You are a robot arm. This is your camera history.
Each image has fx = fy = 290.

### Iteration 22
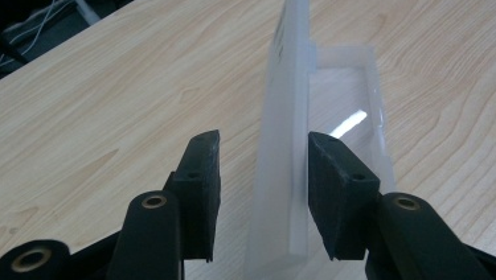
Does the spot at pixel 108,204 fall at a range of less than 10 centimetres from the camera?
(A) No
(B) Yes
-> A
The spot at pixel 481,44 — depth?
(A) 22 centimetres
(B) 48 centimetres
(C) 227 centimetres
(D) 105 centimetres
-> A
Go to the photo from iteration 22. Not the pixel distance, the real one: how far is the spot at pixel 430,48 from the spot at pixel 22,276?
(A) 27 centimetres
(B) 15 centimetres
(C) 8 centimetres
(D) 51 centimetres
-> A
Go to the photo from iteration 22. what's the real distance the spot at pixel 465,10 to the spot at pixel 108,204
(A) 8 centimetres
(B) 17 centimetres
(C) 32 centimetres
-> C

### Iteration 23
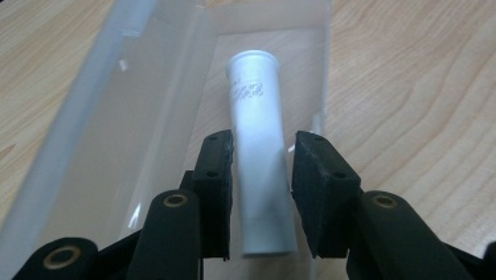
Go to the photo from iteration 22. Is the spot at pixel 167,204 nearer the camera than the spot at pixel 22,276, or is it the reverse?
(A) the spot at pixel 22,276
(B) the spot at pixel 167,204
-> A
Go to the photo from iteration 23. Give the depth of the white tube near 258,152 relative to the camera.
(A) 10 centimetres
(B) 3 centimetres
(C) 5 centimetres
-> A
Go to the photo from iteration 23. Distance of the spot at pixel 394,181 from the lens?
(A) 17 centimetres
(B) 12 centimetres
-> B
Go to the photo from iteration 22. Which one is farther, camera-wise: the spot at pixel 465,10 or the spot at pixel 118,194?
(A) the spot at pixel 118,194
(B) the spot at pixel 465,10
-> B
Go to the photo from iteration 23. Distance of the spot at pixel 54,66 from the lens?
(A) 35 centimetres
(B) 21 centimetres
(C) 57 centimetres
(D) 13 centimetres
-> B
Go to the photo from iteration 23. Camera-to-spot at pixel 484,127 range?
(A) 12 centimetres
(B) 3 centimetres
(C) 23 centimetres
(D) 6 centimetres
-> A
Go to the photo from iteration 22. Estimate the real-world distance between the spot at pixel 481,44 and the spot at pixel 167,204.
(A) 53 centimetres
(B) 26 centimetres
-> B
